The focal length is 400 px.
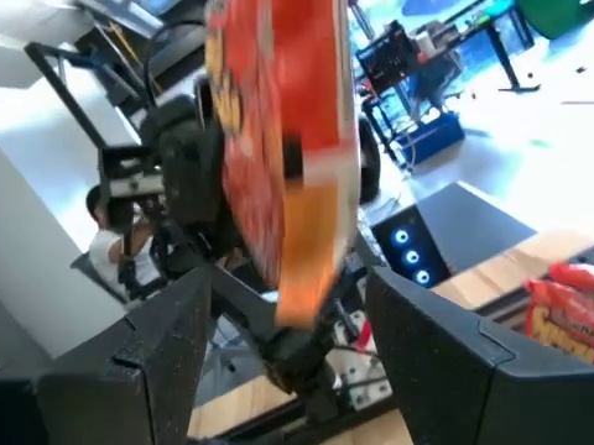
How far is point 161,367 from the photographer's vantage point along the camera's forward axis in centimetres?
6.6

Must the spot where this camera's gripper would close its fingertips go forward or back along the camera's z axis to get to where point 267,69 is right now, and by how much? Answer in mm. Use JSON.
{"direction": "forward", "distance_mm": 20}

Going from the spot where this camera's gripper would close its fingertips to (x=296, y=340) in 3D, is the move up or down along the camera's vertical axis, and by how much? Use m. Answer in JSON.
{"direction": "down", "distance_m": 0.116}

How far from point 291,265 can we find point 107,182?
6.50 inches

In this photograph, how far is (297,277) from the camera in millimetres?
135

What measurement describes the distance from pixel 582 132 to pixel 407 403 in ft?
11.254

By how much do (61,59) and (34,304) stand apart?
2.444 m

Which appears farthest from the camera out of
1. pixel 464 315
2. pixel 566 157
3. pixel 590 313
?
pixel 566 157

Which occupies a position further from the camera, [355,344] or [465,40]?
[465,40]

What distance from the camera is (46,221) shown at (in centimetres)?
309.5

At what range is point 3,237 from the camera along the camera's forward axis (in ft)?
10.205

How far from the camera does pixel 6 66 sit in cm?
346.3

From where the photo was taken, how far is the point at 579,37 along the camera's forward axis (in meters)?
4.351

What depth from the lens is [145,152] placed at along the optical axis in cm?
25.6

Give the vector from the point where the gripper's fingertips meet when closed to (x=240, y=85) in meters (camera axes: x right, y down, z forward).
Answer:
(-0.021, -0.071, 0.044)

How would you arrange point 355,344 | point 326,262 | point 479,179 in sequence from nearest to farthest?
point 326,262 → point 355,344 → point 479,179

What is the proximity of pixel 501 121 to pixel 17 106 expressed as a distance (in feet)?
14.365

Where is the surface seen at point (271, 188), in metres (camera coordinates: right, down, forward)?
(-0.009, -0.012, 0.139)

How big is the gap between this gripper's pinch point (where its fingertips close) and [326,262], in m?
0.027

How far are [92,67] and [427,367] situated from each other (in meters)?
2.580

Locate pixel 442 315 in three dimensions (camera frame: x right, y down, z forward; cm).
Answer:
(2.7, 1.7, 7.8)

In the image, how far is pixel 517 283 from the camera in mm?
558

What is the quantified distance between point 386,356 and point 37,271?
3820 mm

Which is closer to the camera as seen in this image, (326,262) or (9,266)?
(326,262)

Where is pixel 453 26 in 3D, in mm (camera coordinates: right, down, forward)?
(1431, -1810, 3848)

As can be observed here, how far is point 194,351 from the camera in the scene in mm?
86
